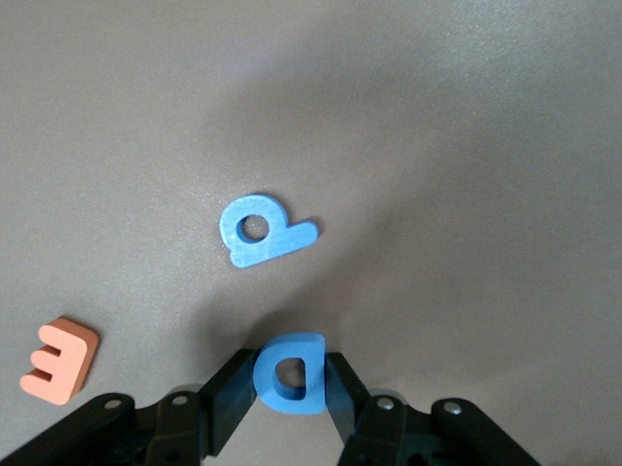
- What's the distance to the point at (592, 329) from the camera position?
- I'd estimate 14.8cm.
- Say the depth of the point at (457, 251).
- About 14.5cm.
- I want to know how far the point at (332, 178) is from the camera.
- I'd say 14.1cm.
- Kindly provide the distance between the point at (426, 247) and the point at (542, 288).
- Looks like 4.9cm.
